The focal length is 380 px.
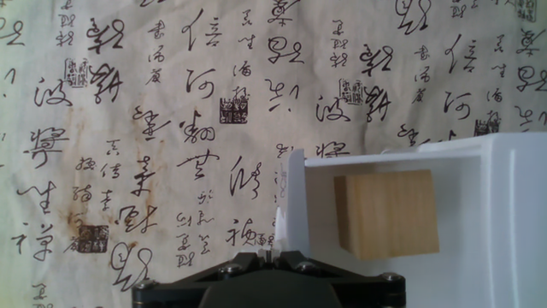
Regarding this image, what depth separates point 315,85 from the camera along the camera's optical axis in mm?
436

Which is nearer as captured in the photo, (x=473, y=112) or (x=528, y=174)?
(x=528, y=174)

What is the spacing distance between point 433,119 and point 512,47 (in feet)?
0.444

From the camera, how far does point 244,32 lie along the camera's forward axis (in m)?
0.434

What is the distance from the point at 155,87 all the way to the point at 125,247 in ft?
0.574

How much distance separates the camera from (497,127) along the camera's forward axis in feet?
1.509

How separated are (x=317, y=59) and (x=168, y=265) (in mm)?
280

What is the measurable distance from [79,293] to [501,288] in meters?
0.385

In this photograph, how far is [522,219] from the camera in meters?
0.249

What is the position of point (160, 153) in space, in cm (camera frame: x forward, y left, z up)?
(42.1, 12.6, -0.3)

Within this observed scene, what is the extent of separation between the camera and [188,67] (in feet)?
1.404

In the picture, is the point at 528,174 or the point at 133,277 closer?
the point at 528,174

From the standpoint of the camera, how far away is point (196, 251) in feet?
1.372

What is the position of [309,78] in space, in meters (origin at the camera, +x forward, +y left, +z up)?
(0.436, -0.038, 0.082)

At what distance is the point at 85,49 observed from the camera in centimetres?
41.8

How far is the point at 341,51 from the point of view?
44.6 cm

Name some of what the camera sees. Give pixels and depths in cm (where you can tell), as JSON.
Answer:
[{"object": "open white drawer", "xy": [504, 171], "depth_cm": 25.0}, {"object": "tan wooden cube", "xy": [389, 213]}, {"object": "small white knob", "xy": [279, 223]}]

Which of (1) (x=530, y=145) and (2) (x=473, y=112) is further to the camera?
(2) (x=473, y=112)
